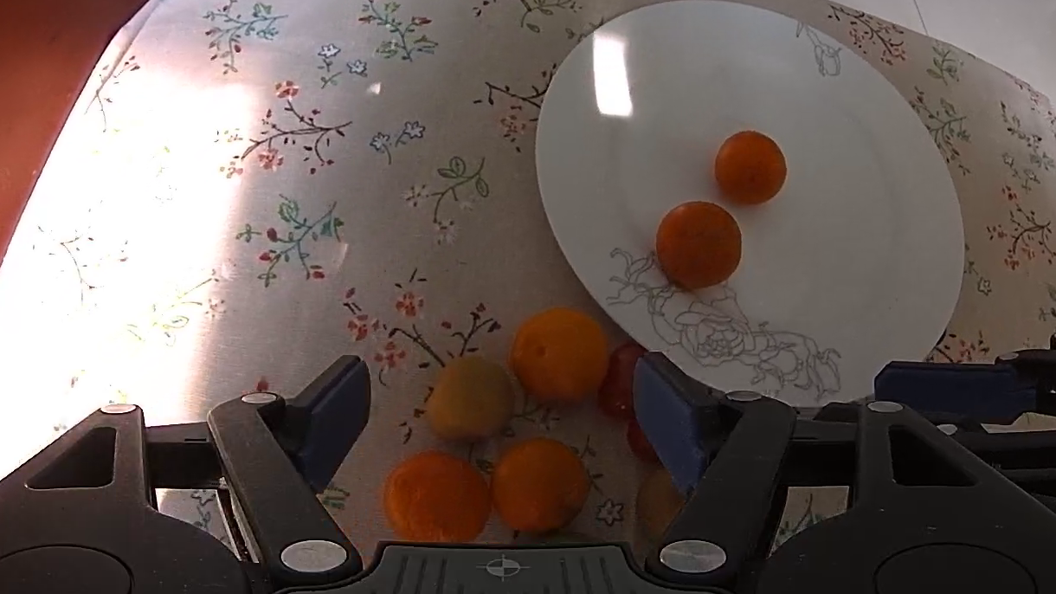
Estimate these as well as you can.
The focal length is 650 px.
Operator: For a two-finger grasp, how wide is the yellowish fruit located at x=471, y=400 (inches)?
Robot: Around 1.0 inches
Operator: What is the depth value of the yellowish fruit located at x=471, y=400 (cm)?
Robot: Around 19.9 centimeters
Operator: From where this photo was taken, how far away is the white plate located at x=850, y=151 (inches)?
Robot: Around 11.0 inches
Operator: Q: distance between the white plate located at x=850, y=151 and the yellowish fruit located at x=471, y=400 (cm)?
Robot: Around 21.4 centimeters
